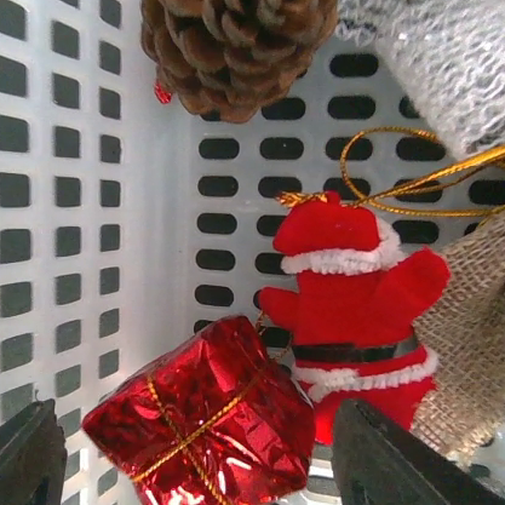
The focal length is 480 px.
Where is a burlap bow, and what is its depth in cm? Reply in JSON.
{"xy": [485, 327], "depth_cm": 9.4}
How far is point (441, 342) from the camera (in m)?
0.097
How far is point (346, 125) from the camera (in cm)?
11.1
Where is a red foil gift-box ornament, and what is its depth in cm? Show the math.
Location: (207, 430)
Edge pixels: (137, 491), (290, 378)
Apparent span = sqrt((290 - 137)^2 + (491 - 378)^2) = 190 px
Physical span ≈ 4.0 cm
Distance from the camera = focal length * physical span / apparent span = 480 * 4.0 / 190 = 10.1 cm
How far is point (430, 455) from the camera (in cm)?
6.7
